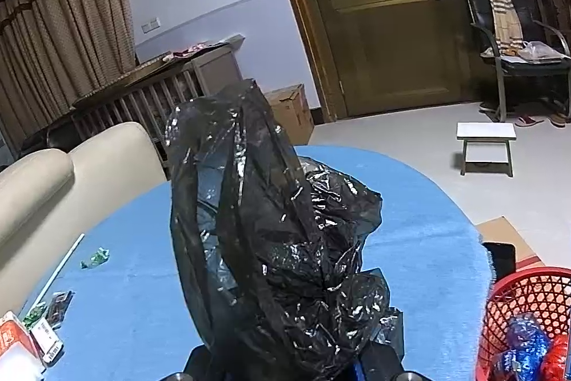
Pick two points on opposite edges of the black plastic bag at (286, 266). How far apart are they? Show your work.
Actual span ≈ 5.1 cm
Edges: (182, 285), (361, 254)
Span in pixels = √((361 - 182)² + (285 - 254)²) = 182 px
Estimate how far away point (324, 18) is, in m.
2.222
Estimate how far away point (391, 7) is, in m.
2.073
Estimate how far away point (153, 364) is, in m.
0.390
